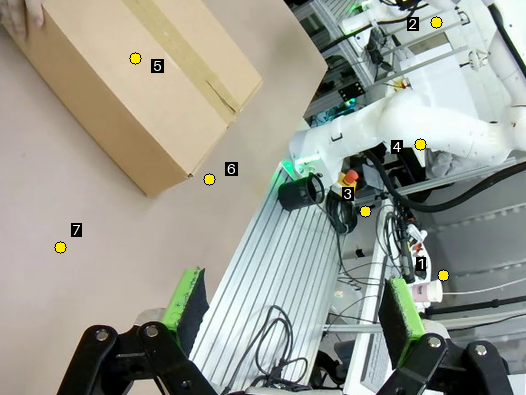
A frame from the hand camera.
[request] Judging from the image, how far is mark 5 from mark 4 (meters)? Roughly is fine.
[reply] 0.63 meters
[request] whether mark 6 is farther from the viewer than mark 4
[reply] No
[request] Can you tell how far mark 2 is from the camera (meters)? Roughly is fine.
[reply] 2.07 meters
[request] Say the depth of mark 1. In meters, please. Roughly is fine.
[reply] 2.61 meters
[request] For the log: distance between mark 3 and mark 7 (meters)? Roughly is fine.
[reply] 1.06 meters
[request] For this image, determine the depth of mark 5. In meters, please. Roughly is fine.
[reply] 0.35 meters
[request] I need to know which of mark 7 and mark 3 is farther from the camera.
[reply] Mark 3
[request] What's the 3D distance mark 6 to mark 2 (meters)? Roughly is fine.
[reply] 2.49 meters
